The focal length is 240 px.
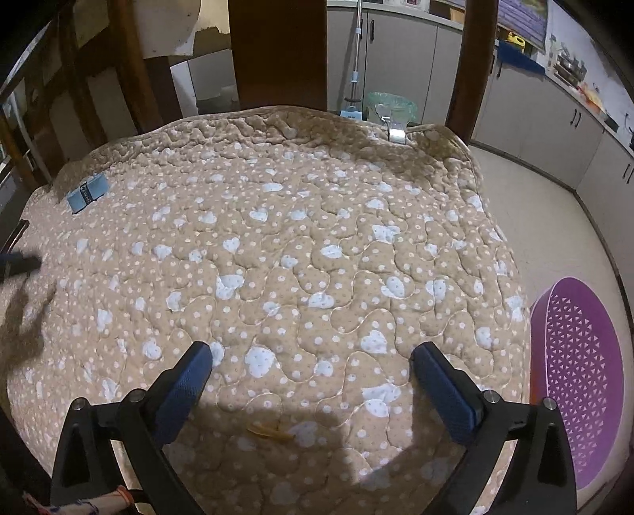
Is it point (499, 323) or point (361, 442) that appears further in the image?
point (499, 323)

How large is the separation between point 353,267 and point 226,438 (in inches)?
4.22

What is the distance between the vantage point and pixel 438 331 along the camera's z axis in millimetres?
108

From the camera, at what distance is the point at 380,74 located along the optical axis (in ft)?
3.132

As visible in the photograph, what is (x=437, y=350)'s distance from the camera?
3.65 inches

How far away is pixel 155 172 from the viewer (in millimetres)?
217

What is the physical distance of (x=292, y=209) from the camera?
16.3 centimetres

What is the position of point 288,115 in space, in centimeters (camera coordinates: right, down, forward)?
(-2.4, -15.8, 20.8)

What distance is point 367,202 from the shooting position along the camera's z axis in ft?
0.543

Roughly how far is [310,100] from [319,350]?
22.7 centimetres

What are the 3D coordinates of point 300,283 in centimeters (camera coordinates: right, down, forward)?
(-0.6, 0.6, 12.8)

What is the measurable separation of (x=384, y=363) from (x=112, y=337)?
15.3cm

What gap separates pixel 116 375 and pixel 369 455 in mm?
134

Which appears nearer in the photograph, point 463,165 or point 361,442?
point 361,442

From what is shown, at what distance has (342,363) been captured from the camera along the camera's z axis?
4.04 inches

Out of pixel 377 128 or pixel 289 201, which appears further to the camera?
pixel 377 128

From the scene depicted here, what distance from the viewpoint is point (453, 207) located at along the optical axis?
0.162 metres

